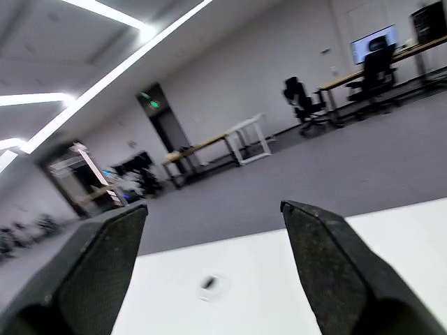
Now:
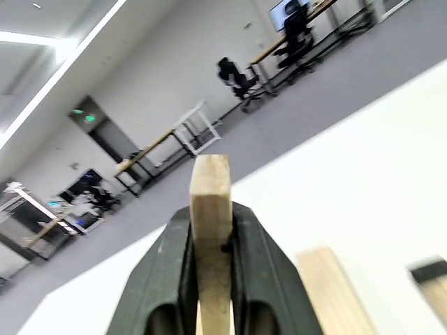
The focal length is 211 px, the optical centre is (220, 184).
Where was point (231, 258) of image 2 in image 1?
on the gripper
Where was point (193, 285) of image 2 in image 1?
on the gripper
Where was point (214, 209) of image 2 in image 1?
moved
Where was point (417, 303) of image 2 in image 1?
out of view
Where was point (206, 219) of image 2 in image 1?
moved
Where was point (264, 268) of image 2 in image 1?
on the gripper
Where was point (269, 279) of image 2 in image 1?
on the gripper
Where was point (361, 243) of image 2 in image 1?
out of view
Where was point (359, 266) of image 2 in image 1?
out of view
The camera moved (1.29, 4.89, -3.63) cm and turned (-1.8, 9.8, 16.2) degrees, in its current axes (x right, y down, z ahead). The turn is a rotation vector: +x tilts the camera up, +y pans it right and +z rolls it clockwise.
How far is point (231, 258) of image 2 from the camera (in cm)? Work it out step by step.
In image 1: it moves with the camera, so can't triangulate
Depth ≈ 7.0 cm
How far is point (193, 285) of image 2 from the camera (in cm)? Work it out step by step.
In image 1: it moves with the camera, so can't triangulate
Depth ≈ 6.9 cm
